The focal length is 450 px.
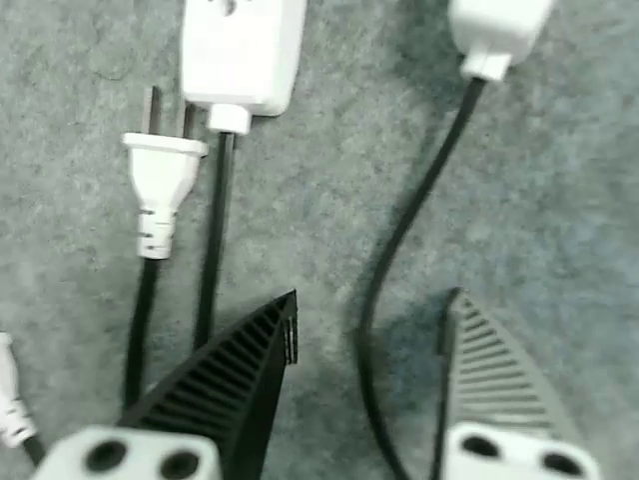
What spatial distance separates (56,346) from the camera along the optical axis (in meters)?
0.15

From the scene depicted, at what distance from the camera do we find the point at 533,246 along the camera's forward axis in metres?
0.11

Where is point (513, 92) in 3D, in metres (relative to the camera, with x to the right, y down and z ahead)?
(0.046, -0.035, 0.106)

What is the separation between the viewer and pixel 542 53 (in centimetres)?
10.4

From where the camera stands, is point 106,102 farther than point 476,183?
Yes

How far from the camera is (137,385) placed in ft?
0.46

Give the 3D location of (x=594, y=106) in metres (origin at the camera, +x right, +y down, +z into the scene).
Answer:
(0.062, -0.030, 0.101)

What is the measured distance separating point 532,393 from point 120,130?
0.13 m

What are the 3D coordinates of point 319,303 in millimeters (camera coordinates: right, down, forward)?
(0, 17, 124)

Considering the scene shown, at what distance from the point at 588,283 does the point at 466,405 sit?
0.146ft

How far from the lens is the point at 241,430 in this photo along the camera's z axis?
8.5 cm

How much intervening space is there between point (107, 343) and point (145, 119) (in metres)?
0.07

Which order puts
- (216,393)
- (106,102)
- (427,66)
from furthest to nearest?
1. (106,102)
2. (427,66)
3. (216,393)

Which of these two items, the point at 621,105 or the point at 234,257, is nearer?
the point at 621,105

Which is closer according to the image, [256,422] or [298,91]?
[256,422]

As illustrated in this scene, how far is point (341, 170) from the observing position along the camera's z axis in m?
0.12

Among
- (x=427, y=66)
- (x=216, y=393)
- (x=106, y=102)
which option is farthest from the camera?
(x=106, y=102)

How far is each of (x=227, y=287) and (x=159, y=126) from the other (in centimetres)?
5.2

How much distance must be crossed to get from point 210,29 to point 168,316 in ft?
0.27

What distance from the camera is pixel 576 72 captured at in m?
0.10

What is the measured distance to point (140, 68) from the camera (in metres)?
0.14

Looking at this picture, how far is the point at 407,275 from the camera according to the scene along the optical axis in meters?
0.12
